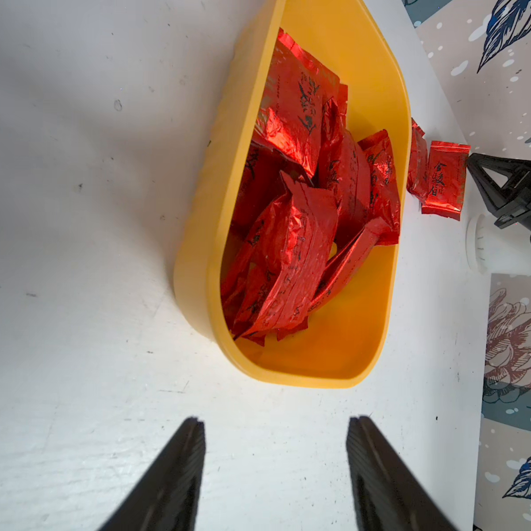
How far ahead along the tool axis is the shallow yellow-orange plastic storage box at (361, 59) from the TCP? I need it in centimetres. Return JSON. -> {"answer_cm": 21.4}
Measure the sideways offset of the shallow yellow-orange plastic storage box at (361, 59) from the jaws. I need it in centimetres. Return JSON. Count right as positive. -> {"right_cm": 6.6}
